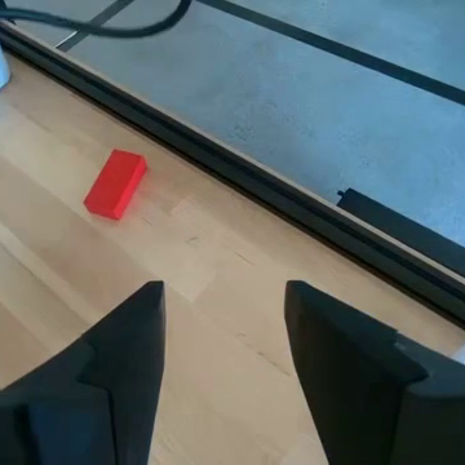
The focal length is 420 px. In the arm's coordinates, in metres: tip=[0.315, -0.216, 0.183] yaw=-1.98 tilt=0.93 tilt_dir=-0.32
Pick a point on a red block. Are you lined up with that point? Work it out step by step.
Red block: pixel (118, 184)
Where the gripper would land if it went straight down: (242, 417)
Gap right in the image ≈ -0.094 m
Gap up in the image ≈ 0.184 m
Image right, in the arm's axes = (cos(yaw), sin(yaw)) = (cos(-1.98), sin(-1.98)) = (-0.398, -0.917)
Image up, in the arm's axes = (-sin(yaw), cos(yaw)) = (0.917, -0.398)
Move = gap right · image right + gap up · image up = -0.094 · (-0.398, -0.917) + 0.184 · (0.917, -0.398) = (0.206, 0.013) m
Goal = tip + move = (0.315, -0.216) + (0.206, 0.013) = (0.521, -0.203) m
Distance to move = √(0.206² + 0.013²) = 0.206 m
Lined up (within 0.02 m)? 0.206 ≥ 0.02, so no
